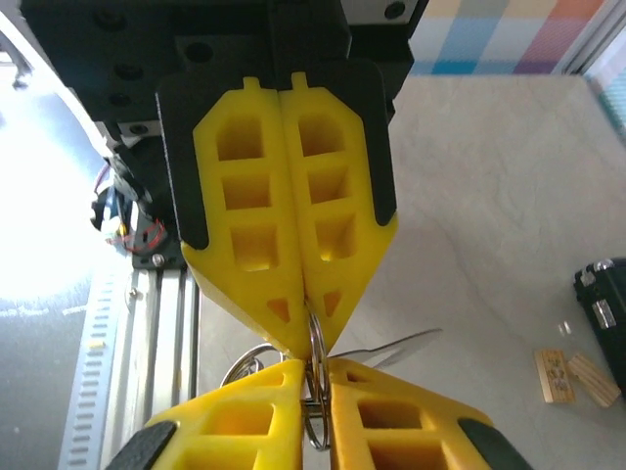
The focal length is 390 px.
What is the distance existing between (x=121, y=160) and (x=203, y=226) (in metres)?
0.368

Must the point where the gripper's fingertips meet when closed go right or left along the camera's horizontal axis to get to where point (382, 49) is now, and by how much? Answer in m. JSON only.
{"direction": "right", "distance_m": 0.022}

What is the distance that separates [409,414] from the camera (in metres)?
0.072

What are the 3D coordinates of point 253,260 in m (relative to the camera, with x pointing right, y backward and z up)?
(-0.013, -0.095, -0.006)

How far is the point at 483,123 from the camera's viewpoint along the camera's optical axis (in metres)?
0.659

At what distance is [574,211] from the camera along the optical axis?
1.924 feet

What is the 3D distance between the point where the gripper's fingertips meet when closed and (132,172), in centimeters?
38.1

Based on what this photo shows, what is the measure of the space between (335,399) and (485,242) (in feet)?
1.778

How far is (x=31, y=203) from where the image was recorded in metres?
0.535

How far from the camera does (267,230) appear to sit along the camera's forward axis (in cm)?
8.7

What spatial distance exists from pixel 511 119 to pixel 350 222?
2.299 feet

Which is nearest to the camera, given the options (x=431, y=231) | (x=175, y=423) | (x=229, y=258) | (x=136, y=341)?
(x=175, y=423)

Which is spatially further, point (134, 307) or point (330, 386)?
point (134, 307)

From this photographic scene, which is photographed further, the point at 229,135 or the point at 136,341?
the point at 136,341

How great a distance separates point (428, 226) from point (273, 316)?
505 millimetres

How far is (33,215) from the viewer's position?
20.73 inches

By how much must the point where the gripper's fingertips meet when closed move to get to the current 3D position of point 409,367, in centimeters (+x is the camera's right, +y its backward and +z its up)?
(12.1, -37.2, -12.4)

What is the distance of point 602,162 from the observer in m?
0.638

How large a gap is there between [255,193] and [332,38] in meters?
0.041

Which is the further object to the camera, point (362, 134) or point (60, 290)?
point (60, 290)

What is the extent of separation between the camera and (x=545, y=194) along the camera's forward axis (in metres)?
0.598

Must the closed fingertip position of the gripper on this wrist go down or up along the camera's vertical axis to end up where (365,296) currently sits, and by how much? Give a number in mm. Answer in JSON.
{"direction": "down", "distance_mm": 43}

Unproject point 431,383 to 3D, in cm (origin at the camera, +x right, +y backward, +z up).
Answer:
(14.8, -45.8, -17.6)

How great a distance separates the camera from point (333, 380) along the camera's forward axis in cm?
7.8

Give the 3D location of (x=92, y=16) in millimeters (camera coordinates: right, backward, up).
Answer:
(-47, -83, 48)

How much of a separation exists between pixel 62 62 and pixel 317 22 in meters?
0.061

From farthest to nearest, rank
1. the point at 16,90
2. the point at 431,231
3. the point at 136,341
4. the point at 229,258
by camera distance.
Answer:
the point at 16,90 > the point at 431,231 > the point at 136,341 > the point at 229,258
